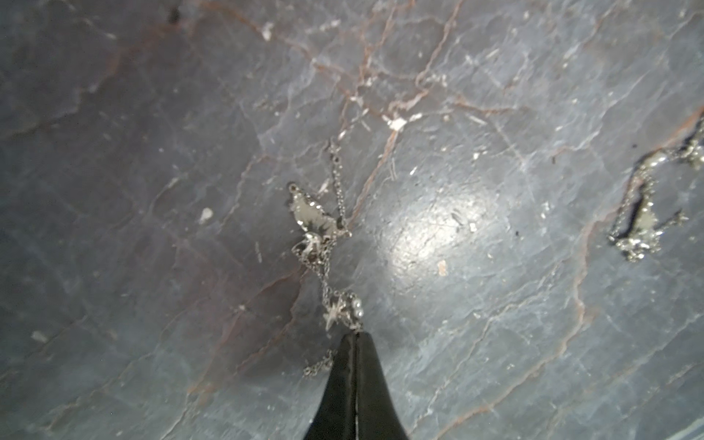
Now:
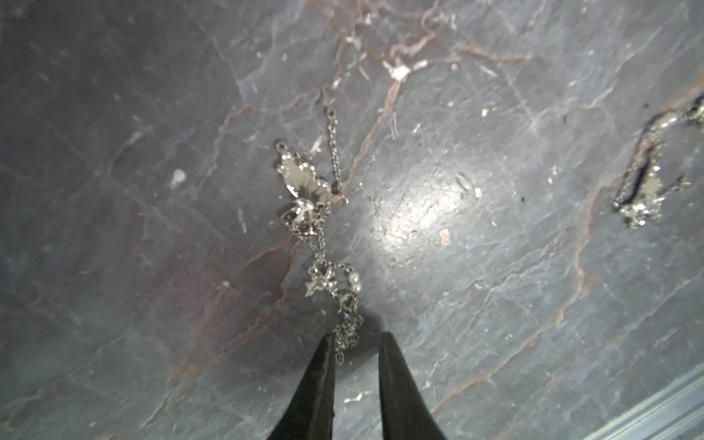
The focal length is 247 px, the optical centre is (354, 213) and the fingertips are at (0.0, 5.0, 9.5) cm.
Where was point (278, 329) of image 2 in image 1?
[287, 351]
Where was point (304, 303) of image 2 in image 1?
[311, 327]
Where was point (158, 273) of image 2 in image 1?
[185, 297]
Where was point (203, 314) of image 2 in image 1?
[221, 335]
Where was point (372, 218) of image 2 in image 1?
[373, 250]
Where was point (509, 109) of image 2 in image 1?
[499, 152]
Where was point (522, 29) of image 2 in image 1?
[507, 84]
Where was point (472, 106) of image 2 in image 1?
[464, 150]
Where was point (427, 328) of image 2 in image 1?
[428, 355]
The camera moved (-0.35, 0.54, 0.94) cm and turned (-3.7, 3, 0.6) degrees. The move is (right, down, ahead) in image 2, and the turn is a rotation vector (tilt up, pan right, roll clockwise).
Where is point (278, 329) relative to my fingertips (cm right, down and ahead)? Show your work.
In image 1: (287, 351)
Lens distortion: small
Without the rotation = (287, 351) rotated by (3.7, -3, -0.6) degrees = (277, 333)
Shift in y = 333 - 329 = 4 px, too small to triangulate
Depth ≈ 9.0 cm
Right of the camera ≈ -2.8 cm
Down from the camera ≈ 4.0 cm
From the fingertips = (right, down, depth) - fingertips = (-2.8, 4.0, 9.0) - (0.0, 5.0, 9.5) = (-2.8, -1.0, -0.5) cm
If I closed now, would that point be between the fingertips? maybe
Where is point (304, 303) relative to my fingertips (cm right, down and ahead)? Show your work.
In image 1: (311, 327)
Lens distortion: small
Without the rotation = (311, 327) rotated by (3.7, -3, -0.6) degrees = (300, 310)
Shift in y = 310 - 303 = 7 px, too small to triangulate
Depth ≈ 8.9 cm
Right of the camera = (x - centre x) · depth / focal length = (304 - 354) · 8.9 / 247 = -1.8 cm
Down from the camera = (y - centre y) · depth / focal length = (303 - 213) · 8.9 / 247 = 3.2 cm
From the fingertips = (right, down, depth) - fingertips = (-1.8, 3.2, 8.9) - (0.0, 5.0, 9.5) = (-1.8, -1.8, -0.6) cm
If I closed now, would that point be between the fingertips? no
